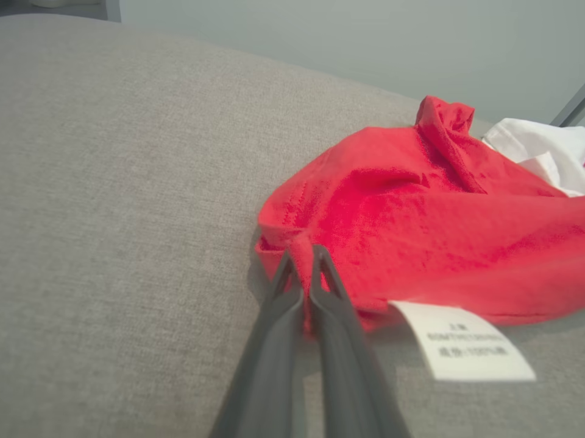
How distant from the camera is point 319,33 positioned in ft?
1.882

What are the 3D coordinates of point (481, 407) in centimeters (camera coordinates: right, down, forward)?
(7.8, 7.9, 12.2)

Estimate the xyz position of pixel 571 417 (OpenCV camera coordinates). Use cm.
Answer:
(12.6, 9.1, 12.6)

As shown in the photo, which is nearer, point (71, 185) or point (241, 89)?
point (71, 185)

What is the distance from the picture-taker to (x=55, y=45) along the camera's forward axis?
0.250 metres

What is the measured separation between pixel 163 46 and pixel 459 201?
0.292m

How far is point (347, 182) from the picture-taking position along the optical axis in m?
0.151

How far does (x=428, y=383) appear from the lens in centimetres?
12.3

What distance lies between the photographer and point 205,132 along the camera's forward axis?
19.7 centimetres

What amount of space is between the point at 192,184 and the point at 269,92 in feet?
0.445

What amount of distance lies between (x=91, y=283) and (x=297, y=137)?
15.0 cm

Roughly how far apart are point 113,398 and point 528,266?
0.586 feet

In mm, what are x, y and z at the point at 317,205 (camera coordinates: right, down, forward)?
(11, -6, 140)

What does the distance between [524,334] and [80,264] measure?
20.7 centimetres

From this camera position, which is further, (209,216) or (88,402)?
(209,216)

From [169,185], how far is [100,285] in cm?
6.0

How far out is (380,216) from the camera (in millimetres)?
153

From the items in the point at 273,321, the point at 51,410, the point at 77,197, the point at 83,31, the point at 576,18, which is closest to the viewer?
the point at 273,321

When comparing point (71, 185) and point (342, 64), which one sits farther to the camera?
point (342, 64)

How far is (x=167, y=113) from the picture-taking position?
0.205 metres

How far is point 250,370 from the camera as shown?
0.205ft

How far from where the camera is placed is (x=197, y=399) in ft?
0.348

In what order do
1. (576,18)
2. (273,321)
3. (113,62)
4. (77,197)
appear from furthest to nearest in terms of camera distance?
(576,18)
(113,62)
(77,197)
(273,321)
